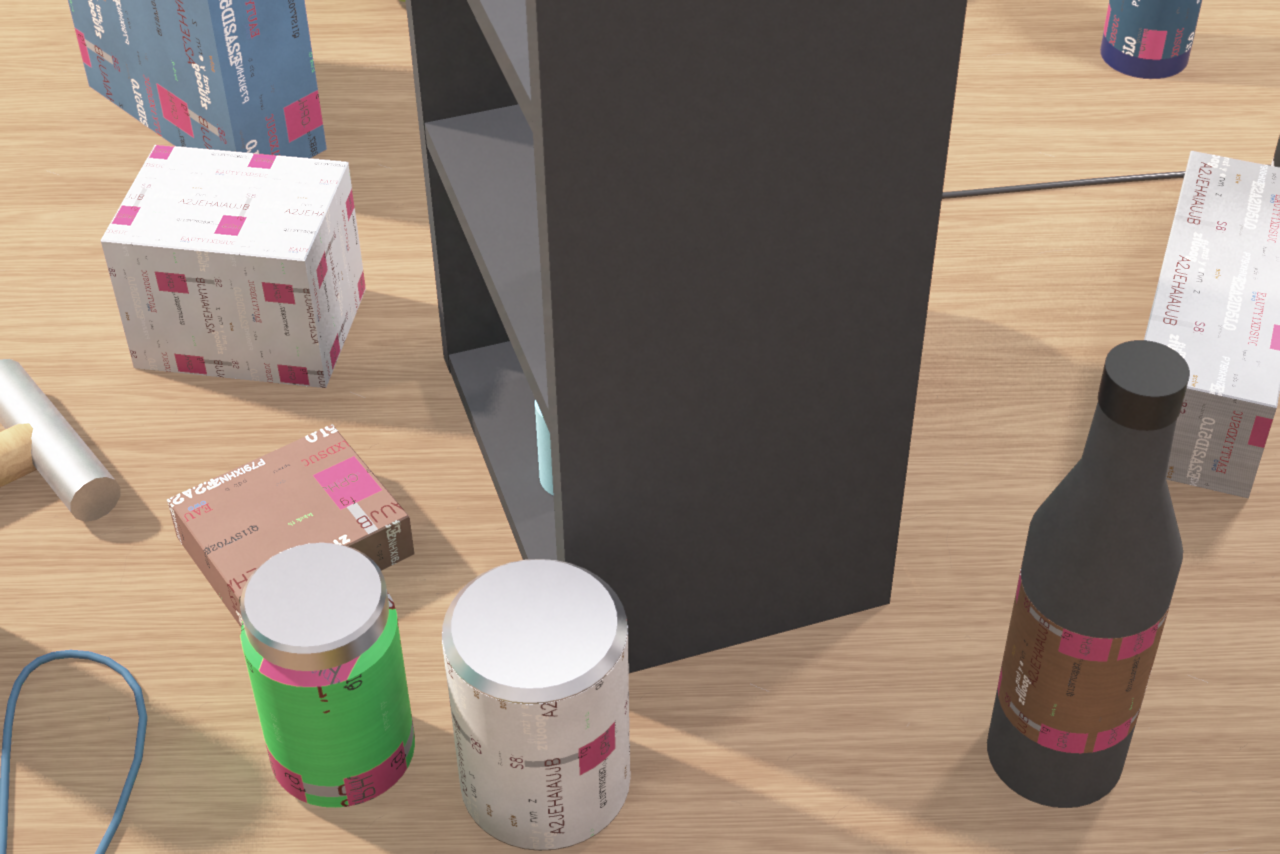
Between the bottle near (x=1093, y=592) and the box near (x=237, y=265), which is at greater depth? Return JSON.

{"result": "box"}

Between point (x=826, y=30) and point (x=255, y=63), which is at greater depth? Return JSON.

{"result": "point (x=255, y=63)"}

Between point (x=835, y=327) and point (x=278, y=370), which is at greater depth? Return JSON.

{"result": "point (x=278, y=370)"}

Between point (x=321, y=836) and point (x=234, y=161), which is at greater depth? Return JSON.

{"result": "point (x=234, y=161)"}

